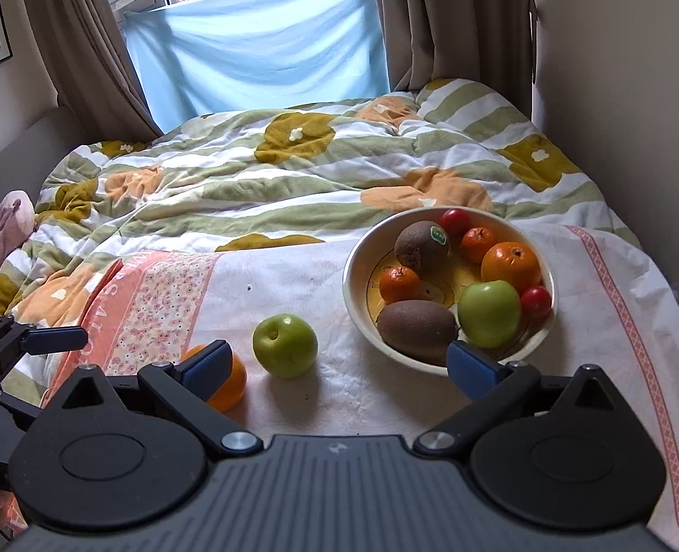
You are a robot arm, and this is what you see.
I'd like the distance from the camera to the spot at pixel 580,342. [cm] 25.0
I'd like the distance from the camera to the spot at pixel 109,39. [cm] 92.8
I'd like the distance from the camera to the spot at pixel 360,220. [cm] 67.0
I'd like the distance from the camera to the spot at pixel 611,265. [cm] 29.2
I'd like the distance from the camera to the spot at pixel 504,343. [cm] 24.1
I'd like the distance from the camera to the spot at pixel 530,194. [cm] 66.0
